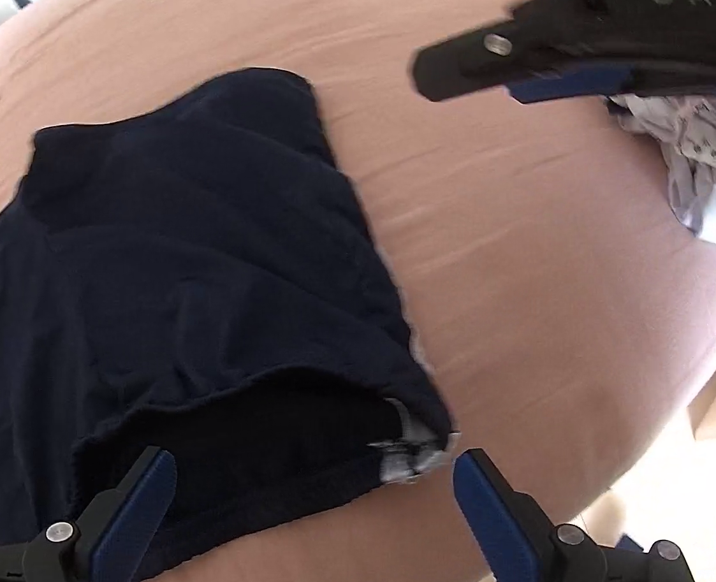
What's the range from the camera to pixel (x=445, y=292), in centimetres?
Close to 18.8 centimetres.
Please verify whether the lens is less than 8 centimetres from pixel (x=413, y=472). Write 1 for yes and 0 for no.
0
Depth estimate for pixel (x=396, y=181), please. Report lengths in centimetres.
About 21.2 centimetres from the camera.
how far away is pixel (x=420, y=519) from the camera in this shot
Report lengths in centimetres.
I'd say 14.8 centimetres.
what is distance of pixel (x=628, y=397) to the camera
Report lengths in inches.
It's 6.6 inches away.
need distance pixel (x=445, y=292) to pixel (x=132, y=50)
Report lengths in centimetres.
It comes to 35.6 centimetres.
